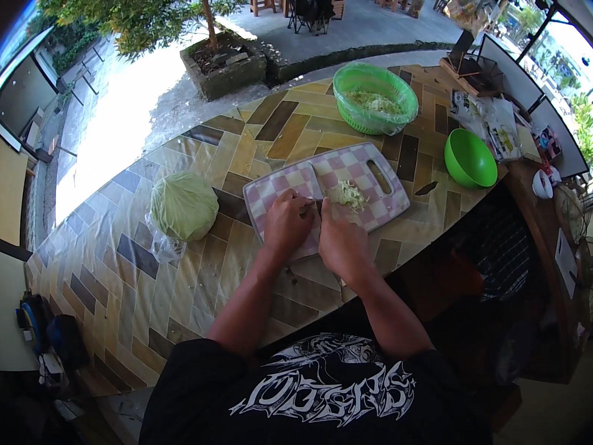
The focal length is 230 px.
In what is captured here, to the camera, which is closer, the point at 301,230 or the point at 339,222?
the point at 339,222

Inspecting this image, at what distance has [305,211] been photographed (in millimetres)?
470

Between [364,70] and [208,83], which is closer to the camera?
[364,70]

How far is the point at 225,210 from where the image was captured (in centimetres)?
50.6

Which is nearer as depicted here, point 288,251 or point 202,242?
point 288,251

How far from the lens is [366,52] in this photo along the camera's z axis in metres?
2.201

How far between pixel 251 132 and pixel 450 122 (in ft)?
2.227

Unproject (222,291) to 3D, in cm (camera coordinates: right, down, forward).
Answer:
(-15.6, 14.4, 44.7)

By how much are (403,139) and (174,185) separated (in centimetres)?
60.2

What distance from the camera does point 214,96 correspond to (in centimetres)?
189.8

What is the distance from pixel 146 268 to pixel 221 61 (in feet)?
7.142

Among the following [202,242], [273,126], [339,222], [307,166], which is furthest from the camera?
[273,126]

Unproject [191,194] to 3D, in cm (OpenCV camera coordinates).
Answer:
(-21.2, -5.4, 42.4)

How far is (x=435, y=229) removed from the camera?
0.497 meters

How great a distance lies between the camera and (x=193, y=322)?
16.67 inches

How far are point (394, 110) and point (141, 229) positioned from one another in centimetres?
72.9

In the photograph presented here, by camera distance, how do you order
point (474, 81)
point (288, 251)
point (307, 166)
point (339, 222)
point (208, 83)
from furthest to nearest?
point (208, 83) > point (474, 81) > point (307, 166) > point (288, 251) > point (339, 222)

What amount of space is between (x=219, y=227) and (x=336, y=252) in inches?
10.70

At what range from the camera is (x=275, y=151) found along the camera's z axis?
55.3 centimetres

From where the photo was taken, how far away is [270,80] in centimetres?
216.5

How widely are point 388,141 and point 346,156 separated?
0.489 feet

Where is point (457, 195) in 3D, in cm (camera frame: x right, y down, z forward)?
(45.8, -7.5, 52.9)

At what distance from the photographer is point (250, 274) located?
15.89 inches
